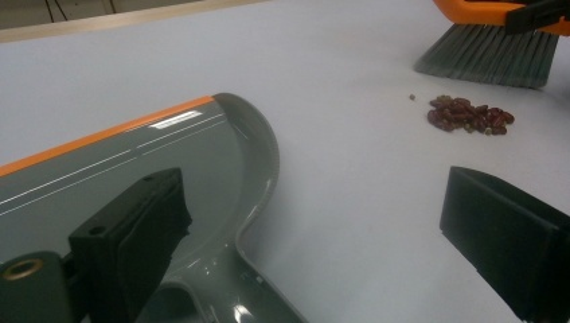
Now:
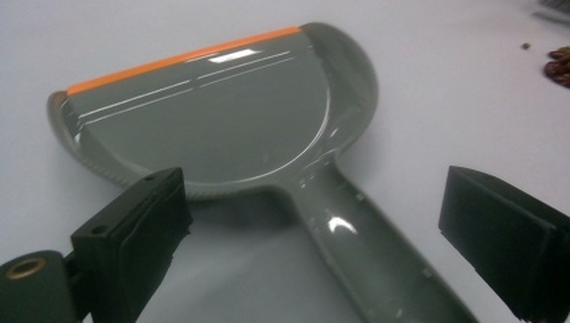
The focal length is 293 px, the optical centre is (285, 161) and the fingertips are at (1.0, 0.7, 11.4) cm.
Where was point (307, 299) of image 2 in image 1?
out of view
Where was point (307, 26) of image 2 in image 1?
[218, 96]
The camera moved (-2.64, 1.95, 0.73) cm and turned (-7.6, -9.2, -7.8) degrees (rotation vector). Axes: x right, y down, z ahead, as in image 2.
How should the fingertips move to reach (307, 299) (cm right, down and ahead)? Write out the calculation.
In image 1: out of view, so can't triangulate
Depth by eye ≈ 12.5 cm
Right of the camera = (x − centre x) × depth / focal length = (307 − 285) × 12.5 / 293 = 0.9 cm
Down from the camera = (y − centre y) × depth / focal length = (299 − 161) × 12.5 / 293 = 5.9 cm
From the fingertips = (right, down, depth) − fingertips = (0.9, 5.9, 12.5) − (1.0, 0.7, 11.4) = (-0.1, 5.2, 1.1) cm
Between the fingers? no
